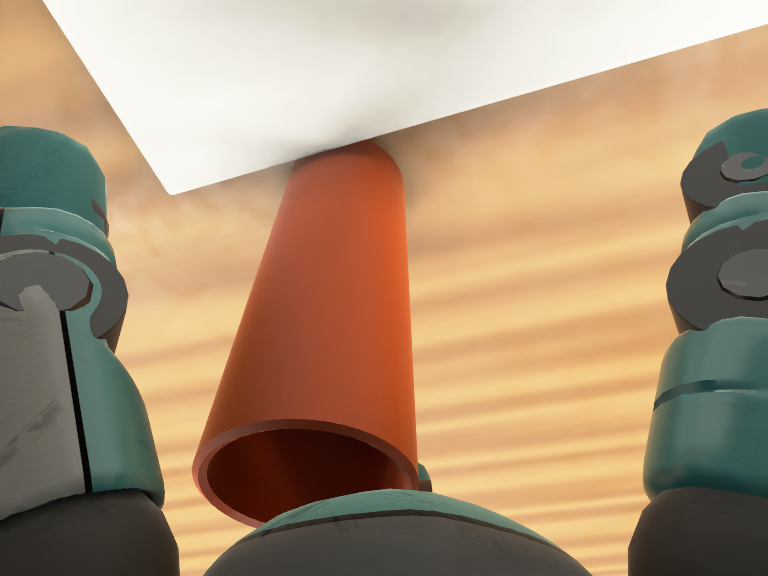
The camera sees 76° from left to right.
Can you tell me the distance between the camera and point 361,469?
0.418ft

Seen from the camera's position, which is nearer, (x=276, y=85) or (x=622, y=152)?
(x=276, y=85)

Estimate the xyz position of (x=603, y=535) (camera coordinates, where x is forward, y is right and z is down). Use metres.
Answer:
(0.408, 0.183, 0.206)

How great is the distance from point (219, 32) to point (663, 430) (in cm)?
16.0

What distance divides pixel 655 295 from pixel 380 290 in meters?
0.18

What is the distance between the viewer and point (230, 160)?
180mm

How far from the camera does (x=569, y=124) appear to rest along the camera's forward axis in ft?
0.61

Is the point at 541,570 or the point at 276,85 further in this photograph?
the point at 276,85

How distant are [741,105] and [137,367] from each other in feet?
1.02

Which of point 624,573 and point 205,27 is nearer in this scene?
point 205,27

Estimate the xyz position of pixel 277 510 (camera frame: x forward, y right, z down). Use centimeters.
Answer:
(12.0, -2.6, 5.4)

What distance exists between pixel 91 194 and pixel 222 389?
1.83 inches

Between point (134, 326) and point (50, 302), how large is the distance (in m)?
0.21

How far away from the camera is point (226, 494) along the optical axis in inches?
4.39

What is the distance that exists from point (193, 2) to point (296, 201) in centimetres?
6.6

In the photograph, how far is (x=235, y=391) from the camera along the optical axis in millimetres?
100

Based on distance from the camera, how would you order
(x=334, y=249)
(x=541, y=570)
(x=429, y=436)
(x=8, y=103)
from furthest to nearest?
(x=429, y=436), (x=8, y=103), (x=334, y=249), (x=541, y=570)

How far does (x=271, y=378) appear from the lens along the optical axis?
0.321 ft

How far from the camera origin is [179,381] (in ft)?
0.94

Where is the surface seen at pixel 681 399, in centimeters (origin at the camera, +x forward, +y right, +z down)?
(6.3, 3.8, 1.4)

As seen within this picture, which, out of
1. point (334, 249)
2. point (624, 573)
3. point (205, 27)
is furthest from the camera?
point (624, 573)

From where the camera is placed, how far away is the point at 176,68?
16.0 cm

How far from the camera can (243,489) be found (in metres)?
0.12
